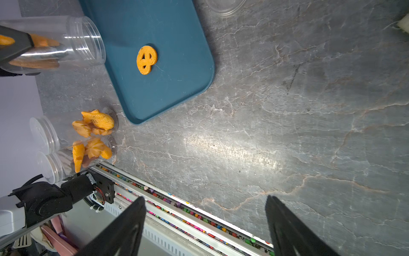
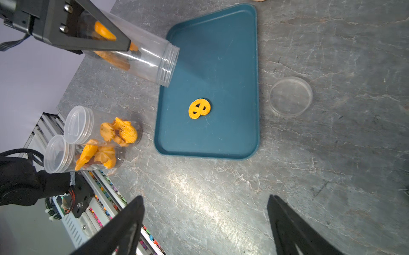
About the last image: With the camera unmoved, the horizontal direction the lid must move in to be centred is left.
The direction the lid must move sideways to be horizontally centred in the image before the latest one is right.
